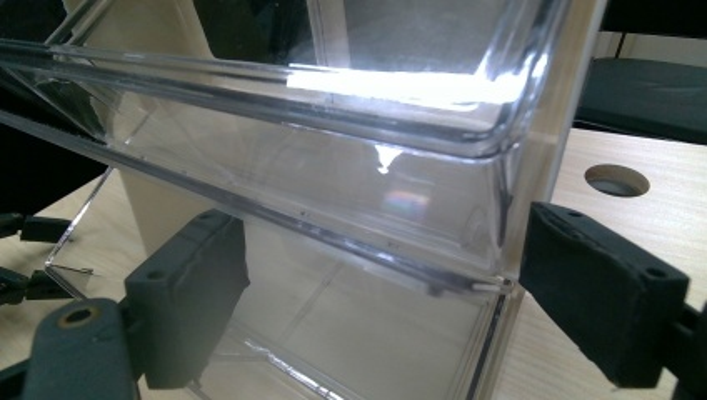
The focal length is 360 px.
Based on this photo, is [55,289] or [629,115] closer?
[55,289]

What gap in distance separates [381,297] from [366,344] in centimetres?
3.7

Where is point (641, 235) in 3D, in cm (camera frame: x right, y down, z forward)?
(21.9, 2.8, 27.3)

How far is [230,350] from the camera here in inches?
9.88

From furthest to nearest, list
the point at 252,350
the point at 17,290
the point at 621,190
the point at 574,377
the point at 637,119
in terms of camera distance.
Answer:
1. the point at 637,119
2. the point at 621,190
3. the point at 17,290
4. the point at 252,350
5. the point at 574,377

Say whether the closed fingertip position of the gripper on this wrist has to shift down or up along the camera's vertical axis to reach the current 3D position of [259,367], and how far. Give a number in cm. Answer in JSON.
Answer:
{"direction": "down", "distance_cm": 10.4}

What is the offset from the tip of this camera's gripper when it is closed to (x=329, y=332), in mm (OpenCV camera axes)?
(-25, 85, 136)

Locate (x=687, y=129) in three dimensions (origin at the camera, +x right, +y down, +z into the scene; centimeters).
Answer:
(66.7, -14.0, 71.7)

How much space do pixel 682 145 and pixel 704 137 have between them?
0.52m

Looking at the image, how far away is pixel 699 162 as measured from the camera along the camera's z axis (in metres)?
0.33

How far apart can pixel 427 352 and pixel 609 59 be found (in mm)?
1148

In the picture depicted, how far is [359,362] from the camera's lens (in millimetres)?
230

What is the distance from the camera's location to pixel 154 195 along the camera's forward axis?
0.28 m

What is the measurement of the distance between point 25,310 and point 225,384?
0.693ft

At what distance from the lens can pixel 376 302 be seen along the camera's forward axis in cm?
26.2

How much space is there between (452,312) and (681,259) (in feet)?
0.55

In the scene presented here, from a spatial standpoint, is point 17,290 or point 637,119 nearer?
point 17,290

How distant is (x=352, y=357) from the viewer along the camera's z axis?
0.766 feet

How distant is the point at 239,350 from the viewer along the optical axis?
25.0cm

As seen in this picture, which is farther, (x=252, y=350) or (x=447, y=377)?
(x=252, y=350)

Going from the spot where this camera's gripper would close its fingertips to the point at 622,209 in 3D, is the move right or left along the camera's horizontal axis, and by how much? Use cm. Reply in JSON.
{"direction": "right", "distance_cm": 21.3}

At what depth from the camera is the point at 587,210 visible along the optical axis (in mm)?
301

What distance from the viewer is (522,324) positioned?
236 millimetres

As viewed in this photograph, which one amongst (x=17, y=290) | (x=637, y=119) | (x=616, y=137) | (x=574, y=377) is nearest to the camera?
(x=574, y=377)

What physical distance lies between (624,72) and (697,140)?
0.31 metres

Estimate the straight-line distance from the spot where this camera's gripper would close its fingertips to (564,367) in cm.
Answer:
17.9

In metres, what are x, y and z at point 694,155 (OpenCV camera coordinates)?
(0.315, -0.040, 0.332)
